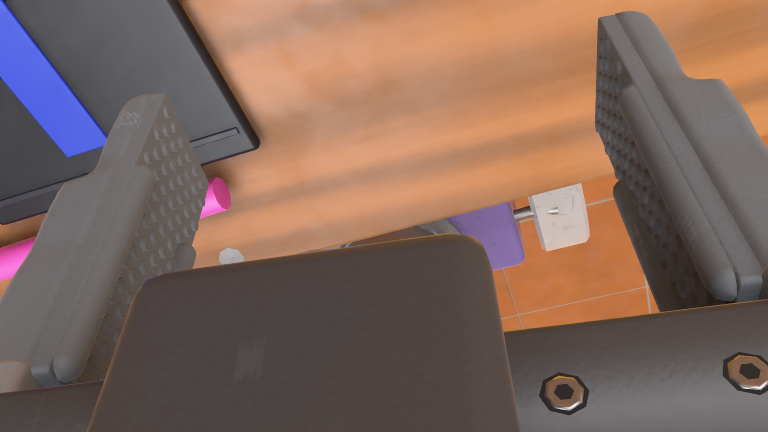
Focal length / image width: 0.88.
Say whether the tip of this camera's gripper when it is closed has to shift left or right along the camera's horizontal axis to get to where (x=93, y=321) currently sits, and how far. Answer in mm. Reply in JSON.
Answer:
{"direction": "left", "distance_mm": 46}

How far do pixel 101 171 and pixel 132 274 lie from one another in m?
0.022

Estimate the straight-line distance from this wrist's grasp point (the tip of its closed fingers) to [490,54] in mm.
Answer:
172

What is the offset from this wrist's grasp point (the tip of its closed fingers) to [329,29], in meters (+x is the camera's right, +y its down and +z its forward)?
(-0.025, -0.059, 0.148)

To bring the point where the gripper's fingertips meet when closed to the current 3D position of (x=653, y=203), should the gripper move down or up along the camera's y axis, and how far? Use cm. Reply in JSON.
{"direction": "down", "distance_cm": 2.3}

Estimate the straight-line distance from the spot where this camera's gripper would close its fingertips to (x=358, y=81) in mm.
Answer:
171

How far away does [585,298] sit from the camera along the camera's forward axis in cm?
158.8

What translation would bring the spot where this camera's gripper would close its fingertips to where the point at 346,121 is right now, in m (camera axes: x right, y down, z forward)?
(-0.019, -0.022, 0.181)

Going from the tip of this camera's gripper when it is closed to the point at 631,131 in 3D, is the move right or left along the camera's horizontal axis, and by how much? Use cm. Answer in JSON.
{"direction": "right", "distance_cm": 4.2}

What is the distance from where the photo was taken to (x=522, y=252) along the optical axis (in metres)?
0.963

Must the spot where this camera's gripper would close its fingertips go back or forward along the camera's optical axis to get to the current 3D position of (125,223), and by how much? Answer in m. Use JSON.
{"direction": "back", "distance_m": 0.035}

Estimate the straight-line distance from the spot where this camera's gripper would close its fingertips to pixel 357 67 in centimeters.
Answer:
16.7

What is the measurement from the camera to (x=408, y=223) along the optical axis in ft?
1.261

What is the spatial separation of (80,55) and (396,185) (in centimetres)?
16.5

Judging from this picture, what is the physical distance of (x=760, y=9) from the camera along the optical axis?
0.299 metres

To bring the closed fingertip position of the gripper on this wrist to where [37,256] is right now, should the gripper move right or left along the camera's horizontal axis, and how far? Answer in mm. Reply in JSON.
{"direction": "left", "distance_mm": 60}

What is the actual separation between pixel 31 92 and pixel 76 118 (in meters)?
0.022

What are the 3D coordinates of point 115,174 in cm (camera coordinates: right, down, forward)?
(-5.2, -0.8, 13.1)

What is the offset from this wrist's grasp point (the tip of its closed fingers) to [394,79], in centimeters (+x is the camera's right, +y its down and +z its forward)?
(0.5, -4.0, 16.5)

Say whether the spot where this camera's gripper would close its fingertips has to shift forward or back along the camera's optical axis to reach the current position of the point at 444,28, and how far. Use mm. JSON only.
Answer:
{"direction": "forward", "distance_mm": 148}
